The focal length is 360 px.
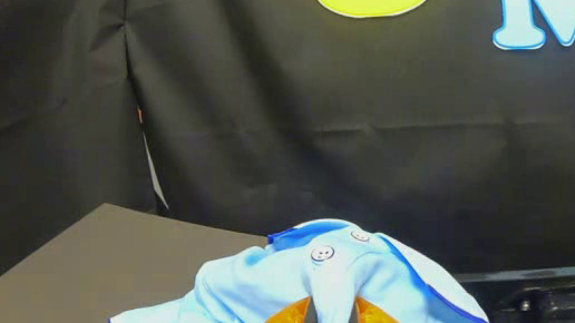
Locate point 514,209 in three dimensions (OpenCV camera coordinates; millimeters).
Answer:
(531, 136, 738)

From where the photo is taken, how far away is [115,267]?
0.344 meters

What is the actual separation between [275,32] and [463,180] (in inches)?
23.40

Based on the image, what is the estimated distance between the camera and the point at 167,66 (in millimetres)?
885

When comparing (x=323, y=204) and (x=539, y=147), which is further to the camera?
(x=323, y=204)

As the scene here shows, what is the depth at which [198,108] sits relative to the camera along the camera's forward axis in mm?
930

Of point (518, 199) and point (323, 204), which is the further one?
point (323, 204)

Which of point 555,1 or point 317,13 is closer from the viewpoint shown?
point 555,1

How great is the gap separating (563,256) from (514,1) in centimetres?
74.0

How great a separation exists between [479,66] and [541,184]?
343mm

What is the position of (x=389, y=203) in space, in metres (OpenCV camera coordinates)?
(0.250, 0.120, 0.873)

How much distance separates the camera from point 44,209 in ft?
2.532

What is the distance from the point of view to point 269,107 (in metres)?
0.898

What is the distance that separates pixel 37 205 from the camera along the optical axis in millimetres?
758

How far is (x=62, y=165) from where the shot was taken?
80.0 cm

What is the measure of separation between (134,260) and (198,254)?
7.8cm

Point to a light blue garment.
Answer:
(296, 279)

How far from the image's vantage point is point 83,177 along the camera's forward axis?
0.846 m
